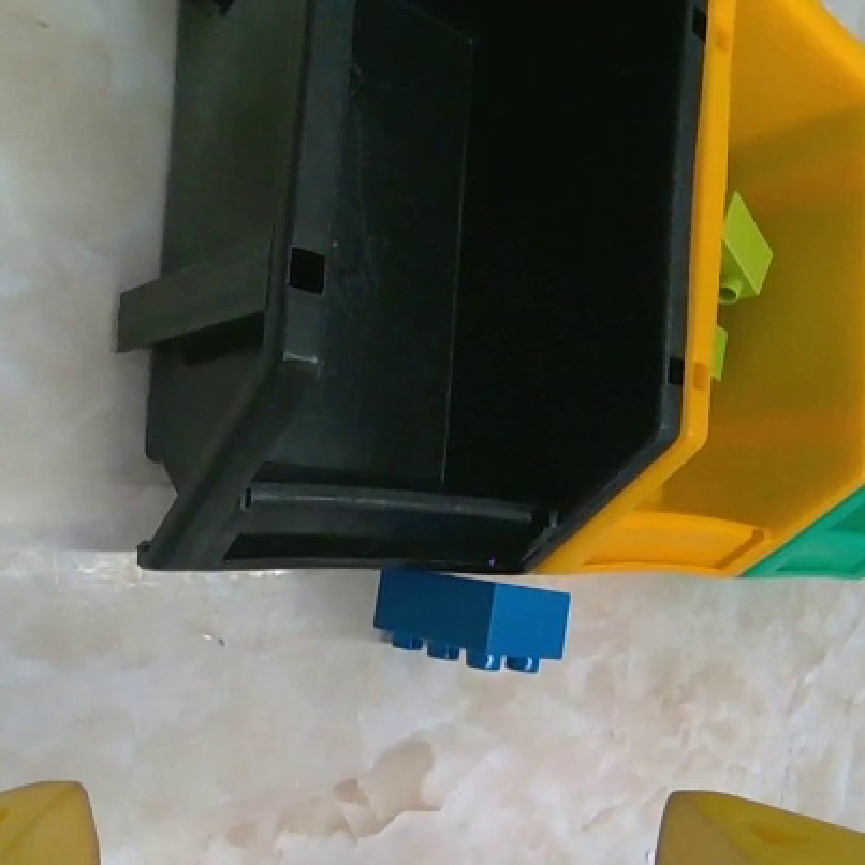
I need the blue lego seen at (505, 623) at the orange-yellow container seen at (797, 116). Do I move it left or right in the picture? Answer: right
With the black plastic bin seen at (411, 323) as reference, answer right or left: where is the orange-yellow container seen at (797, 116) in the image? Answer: right
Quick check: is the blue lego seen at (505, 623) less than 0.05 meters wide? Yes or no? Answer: yes
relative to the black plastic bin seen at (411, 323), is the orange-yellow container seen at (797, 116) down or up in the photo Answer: up
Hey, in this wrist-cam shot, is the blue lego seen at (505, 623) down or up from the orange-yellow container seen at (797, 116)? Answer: down
